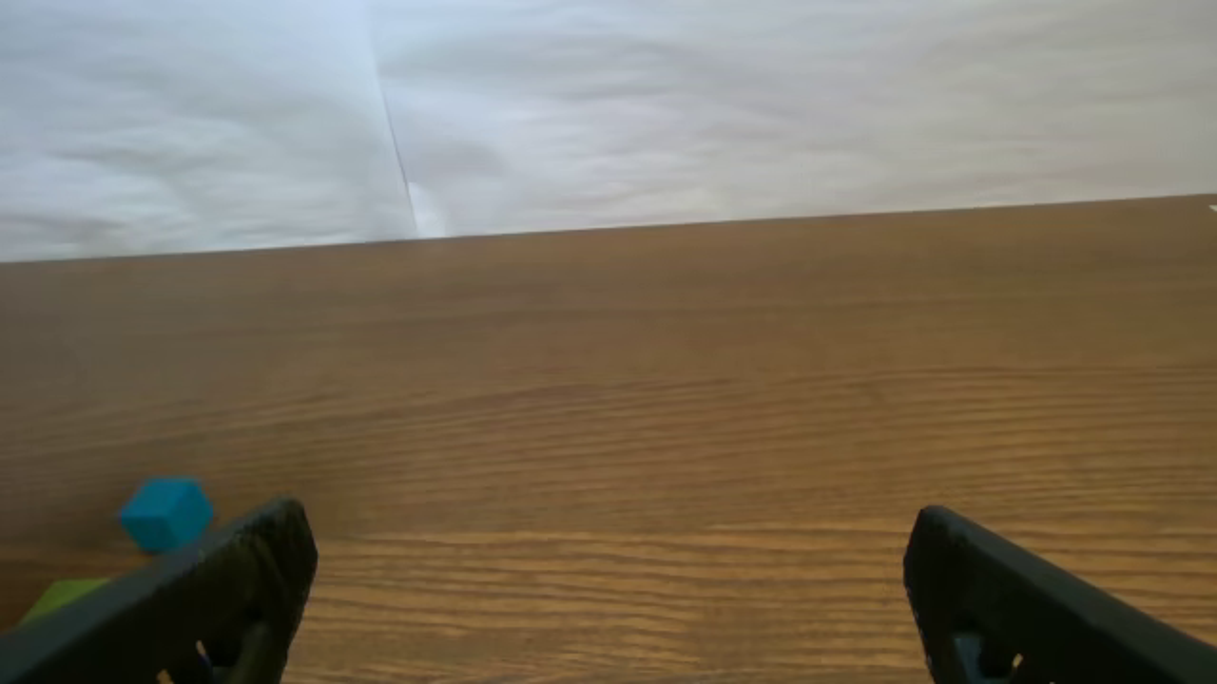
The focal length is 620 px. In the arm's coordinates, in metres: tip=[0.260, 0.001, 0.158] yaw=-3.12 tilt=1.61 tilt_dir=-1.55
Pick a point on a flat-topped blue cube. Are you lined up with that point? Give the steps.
Flat-topped blue cube: pixel (166, 512)
Spot straight below the gripper: below the image
Gap right in the image ≈ -0.243 m
Gap up in the image ≈ 0.135 m
Image right, in the arm's axes = (cos(yaw), sin(yaw)) = (cos(-3.12), sin(-3.12)) = (-1.000, -0.022)
Image up, in the arm's axes = (-sin(yaw), cos(yaw)) = (0.022, -1.000)
Move = gap right × image right + gap up × image up = -0.243 × (-1.000, -0.022) + 0.135 × (0.022, -1.000) = (0.246, -0.130) m
Goal = tip + move = (0.260, 0.001) + (0.246, -0.130) = (0.506, -0.129) m
Distance to move = √(0.246² + (-0.130)²) = 0.278 m
Lined up (within 0.02 m)? 0.278 ≥ 0.02, so no
